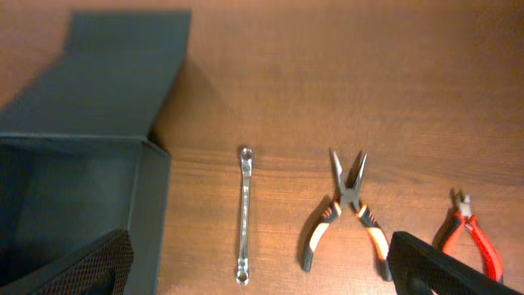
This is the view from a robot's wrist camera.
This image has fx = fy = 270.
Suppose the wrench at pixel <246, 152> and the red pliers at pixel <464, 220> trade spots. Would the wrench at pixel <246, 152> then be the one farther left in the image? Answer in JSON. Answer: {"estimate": "no"}
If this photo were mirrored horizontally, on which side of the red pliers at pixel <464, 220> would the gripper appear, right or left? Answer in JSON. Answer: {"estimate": "right"}
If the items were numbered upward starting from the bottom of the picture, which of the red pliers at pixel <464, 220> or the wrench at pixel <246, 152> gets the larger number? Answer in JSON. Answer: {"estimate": "the wrench"}
